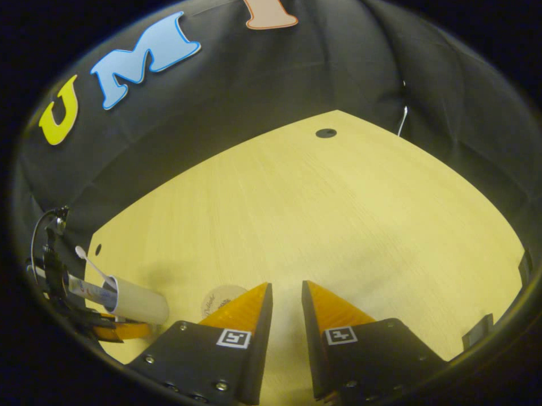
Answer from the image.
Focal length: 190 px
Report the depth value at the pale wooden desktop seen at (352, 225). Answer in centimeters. 24.8 cm
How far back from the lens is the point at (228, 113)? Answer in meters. 0.451 m
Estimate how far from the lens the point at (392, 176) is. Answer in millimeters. 280 mm
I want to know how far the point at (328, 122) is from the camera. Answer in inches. 18.9 in
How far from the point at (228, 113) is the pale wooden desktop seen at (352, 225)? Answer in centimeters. 44.0 cm
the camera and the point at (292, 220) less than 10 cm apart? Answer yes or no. No
